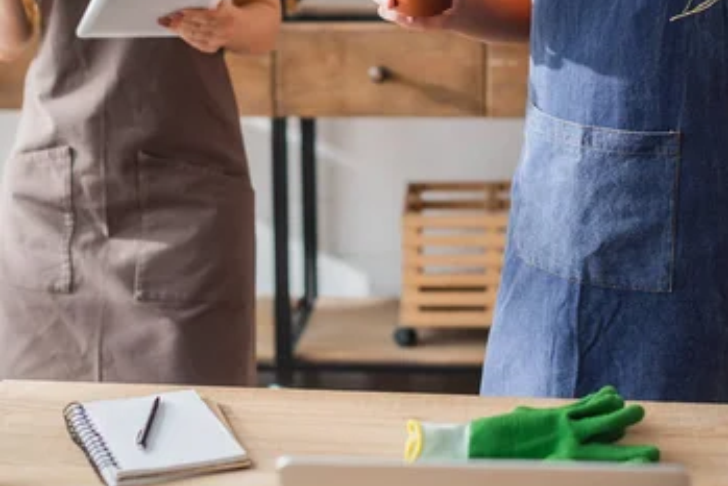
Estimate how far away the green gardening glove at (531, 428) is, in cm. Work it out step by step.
Endpoints: (404, 447), (657, 447)
Actual span ≈ 22.5 cm
Apparent span = 657 − 404 = 253 px
Focal length ≈ 1510 px
Distance = focal length × actual span / apparent span = 1510 × 22.5 / 253 = 134.3 cm
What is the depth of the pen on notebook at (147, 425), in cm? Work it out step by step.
Endpoints: (158, 395), (139, 448)
Actual span ≈ 5.2 cm
Apparent span = √((158 − 139)² + (448 − 395)²) = 56 px
Distance = focal length × actual span / apparent span = 1510 × 5.2 / 56 = 140.2 cm
